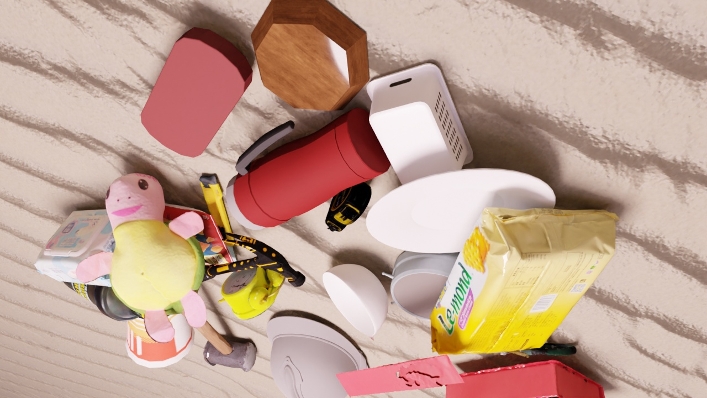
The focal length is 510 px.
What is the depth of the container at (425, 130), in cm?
53.1
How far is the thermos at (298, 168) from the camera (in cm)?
58.5
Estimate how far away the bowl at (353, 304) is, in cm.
74.0
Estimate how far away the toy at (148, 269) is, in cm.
69.8
